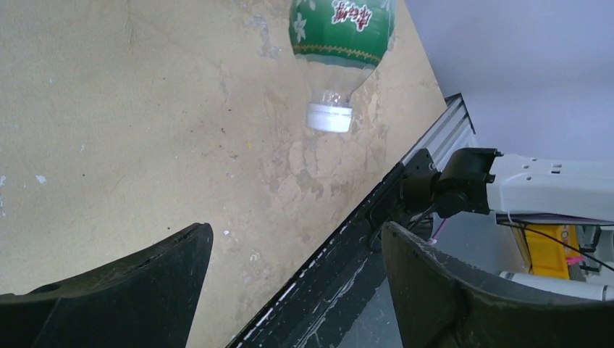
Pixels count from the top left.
- Say how far the spot at (x=461, y=132) is from the spot at (x=377, y=188). (in centimetres) Leave out the unit.
= 30.2
- For this image, is the spot at (x=22, y=59) less than 50 cm away from the camera?
= yep
- whats closer to the camera the spot at (x=377, y=188) or the spot at (x=283, y=42)
= spot at (x=283, y=42)
- Less than 14 cm between the lens and the spot at (x=172, y=106)?
= nope
- Does the spot at (x=339, y=286) appear deeper in the image than the spot at (x=200, y=99)?
= yep
- Distance of the spot at (x=461, y=132) from the lens? (in centimetres) Leave out the unit.
= 66.7
